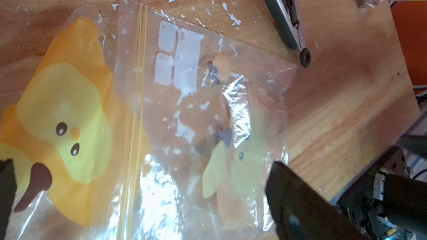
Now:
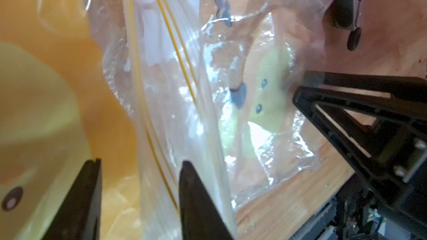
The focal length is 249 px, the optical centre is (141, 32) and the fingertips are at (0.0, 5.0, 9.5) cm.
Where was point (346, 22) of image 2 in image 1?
[293, 46]
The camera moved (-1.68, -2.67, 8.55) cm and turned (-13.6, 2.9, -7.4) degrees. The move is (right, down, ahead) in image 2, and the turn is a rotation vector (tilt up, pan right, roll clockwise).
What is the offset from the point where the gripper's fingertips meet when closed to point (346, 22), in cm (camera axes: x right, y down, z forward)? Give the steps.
Same point in image 1: (293, 46)
Lens distortion: small
With the camera's turn undone = (293, 46) rotated by (13.6, -2.9, 7.4) degrees = (278, 5)
Parallax in x = 278 - 346 = -68 px
Pixels from centre = 278 - 141 = 137 px
Depth = (focal length * move right - pixels from centre * move ahead) / parallax = (249 * (-1.68) - 137 * 8.55) / (-68) = (-418.32 - 1171.35) / (-68) = -1589.67 / (-68) = 23.4 cm
Right of the camera = (x - centre x) * depth / focal length = (346 - 141) * 23.4 / 249 = 19.3 cm
Down from the camera = (y - centre y) * depth / focal length = (22 - 32) * 23.4 / 249 = -0.9 cm
From the fingertips = (right, down, depth) - fingertips = (19.3, -0.9, 23.4) - (0.0, 5.0, 9.5) = (19.3, -5.9, 13.9) cm
Between the fingers? no
